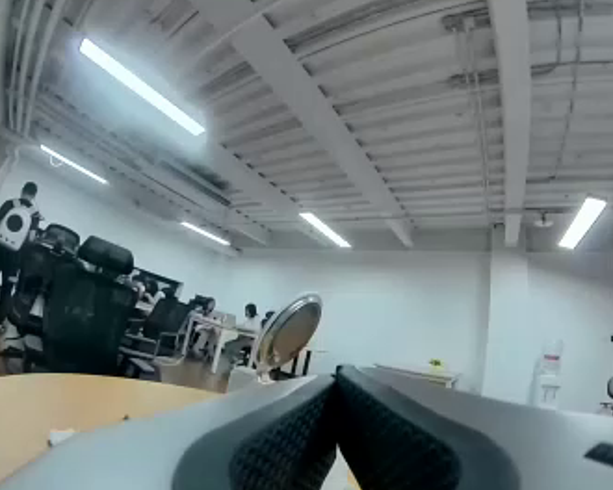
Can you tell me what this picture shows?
It shows a white-walled office with black chairs, desks and a few people under a ceiling with exposed beams and bright strip lights, seen past a gripper and a round metallic-looking object in the foreground.
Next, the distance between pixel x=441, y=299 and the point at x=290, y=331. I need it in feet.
Roughly 13.3 ft
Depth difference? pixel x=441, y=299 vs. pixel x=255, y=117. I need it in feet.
Roughly 3.6 ft
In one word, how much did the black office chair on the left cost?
Unknown
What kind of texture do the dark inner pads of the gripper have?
They have a bumpy, grid-like texture.
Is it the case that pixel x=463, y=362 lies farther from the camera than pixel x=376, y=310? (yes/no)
No
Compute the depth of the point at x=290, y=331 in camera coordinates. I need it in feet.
Roughly 1.2 ft
